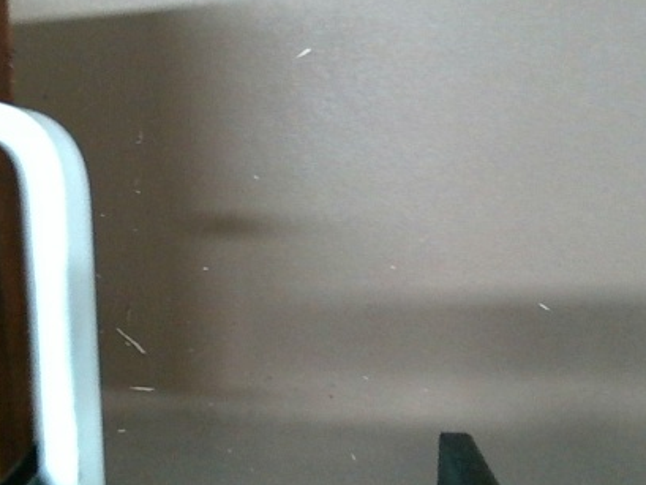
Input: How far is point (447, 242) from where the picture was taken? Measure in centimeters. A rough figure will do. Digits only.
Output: 25
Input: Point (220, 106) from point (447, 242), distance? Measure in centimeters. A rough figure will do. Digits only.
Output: 11
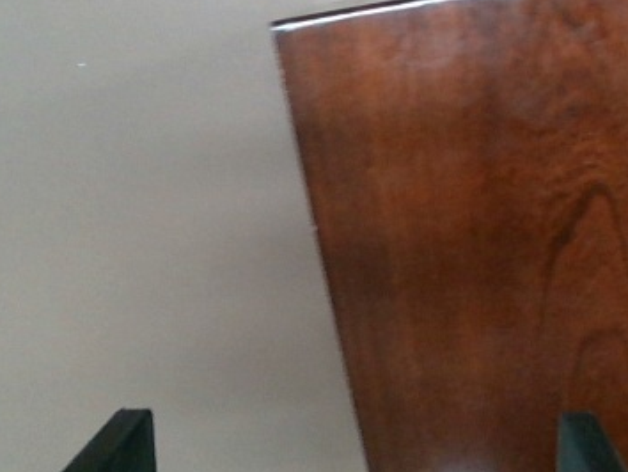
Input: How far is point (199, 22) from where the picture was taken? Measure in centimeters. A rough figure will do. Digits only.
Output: 56
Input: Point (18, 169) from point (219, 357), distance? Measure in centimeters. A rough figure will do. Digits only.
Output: 24
